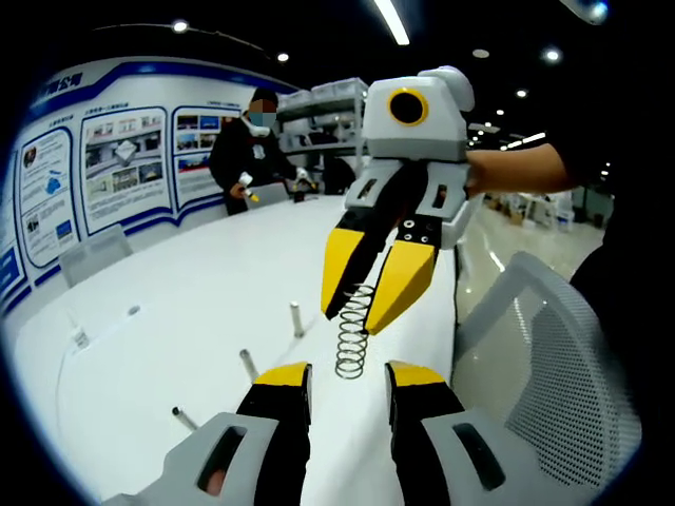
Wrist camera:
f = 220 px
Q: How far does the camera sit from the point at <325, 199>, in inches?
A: 62.8 in
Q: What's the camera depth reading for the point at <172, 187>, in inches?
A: 63.3 in
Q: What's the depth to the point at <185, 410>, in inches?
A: 6.6 in
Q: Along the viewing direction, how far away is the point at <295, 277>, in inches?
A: 19.3 in
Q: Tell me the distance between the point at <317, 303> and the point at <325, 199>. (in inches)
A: 51.2 in
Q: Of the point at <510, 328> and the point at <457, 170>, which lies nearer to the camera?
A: the point at <457, 170>
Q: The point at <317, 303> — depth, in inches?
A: 15.8 in
